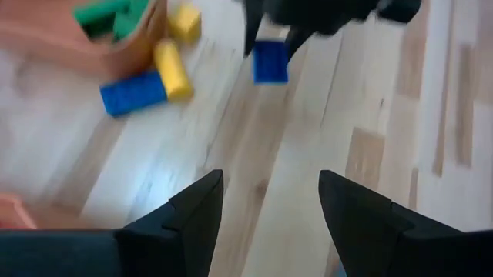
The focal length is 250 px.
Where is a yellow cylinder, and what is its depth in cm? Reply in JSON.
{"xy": [171, 71], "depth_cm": 27.7}
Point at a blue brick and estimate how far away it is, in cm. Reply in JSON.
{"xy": [132, 92], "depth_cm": 26.9}
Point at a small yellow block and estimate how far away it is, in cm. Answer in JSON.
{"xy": [185, 23], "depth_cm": 29.0}
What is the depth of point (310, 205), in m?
0.288
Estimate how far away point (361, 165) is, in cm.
31.2
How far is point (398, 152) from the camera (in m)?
0.326
